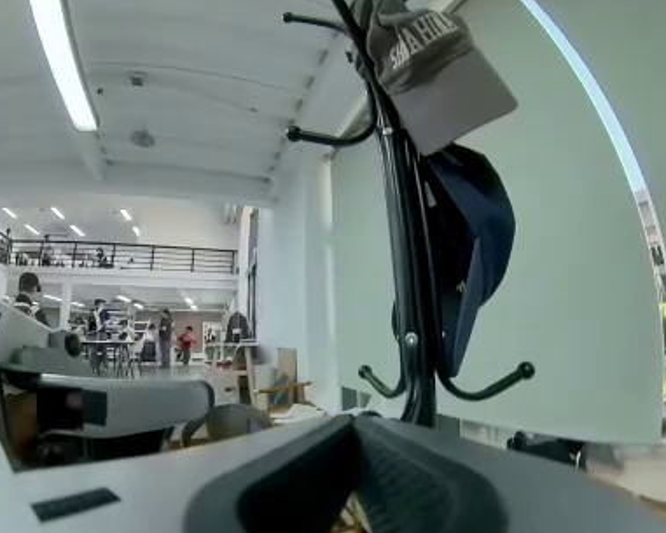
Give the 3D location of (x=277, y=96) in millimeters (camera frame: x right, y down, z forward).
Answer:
(-471, -1371, 1969)

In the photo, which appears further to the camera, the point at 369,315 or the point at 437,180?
the point at 369,315

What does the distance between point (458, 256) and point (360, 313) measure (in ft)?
4.213

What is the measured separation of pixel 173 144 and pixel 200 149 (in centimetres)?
25.9

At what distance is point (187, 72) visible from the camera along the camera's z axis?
161.1 centimetres

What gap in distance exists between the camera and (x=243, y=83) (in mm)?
1800

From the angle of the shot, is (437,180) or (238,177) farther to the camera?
(238,177)

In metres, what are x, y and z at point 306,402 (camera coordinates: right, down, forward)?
(-0.176, 0.839, 1.513)

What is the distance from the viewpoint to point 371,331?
56.05 inches

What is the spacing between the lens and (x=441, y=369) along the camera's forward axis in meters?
0.239

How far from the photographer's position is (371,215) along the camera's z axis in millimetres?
1537

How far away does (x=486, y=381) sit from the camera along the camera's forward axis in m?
0.736

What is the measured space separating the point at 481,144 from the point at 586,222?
0.490m

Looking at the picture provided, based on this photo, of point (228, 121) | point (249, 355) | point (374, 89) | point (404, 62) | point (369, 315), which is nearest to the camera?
point (404, 62)

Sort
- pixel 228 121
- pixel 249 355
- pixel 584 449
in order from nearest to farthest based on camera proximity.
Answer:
1. pixel 584 449
2. pixel 228 121
3. pixel 249 355

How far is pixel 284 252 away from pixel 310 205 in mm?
626

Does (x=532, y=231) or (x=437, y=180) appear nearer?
(x=437, y=180)

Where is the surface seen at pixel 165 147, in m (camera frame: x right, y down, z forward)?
(-1.653, -1.177, 2.321)

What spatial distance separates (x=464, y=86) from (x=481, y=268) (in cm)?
17.7

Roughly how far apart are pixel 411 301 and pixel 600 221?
2.191 ft

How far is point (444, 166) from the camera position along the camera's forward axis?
0.851ft

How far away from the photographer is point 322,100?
177.4 cm

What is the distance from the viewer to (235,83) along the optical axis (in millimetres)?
1783
